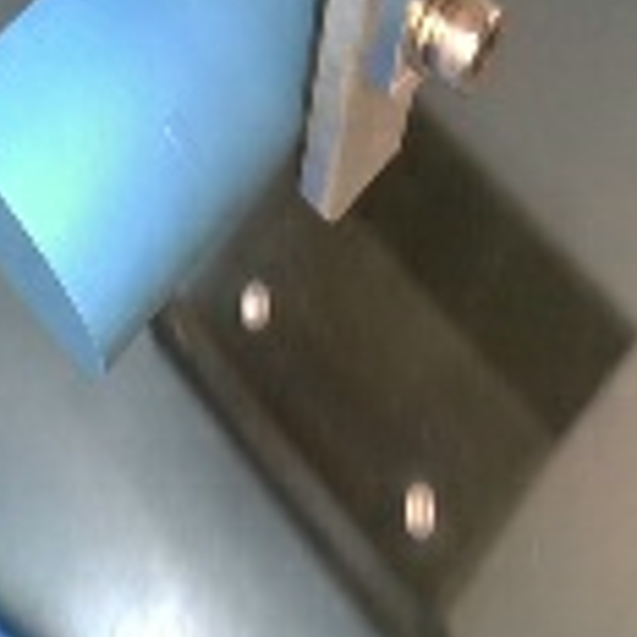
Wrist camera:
> Check the photo: how much farther is the spot at pixel <337, 326> than the spot at pixel <249, 46>? Use a full sentence.
The camera's distance to the spot at pixel <337, 326> is greater than its distance to the spot at pixel <249, 46> by 18.2 centimetres.
> Guess how far the spot at pixel <617, 595> is from the lens. Use a full sentence.
The distance from the camera to the spot at pixel <617, 595> is 30.0 centimetres.
> Range to the spot at pixel <178, 167>? Use a full sentence.
The z-distance from the camera to the spot at pixel <178, 167> is 12.2 centimetres.
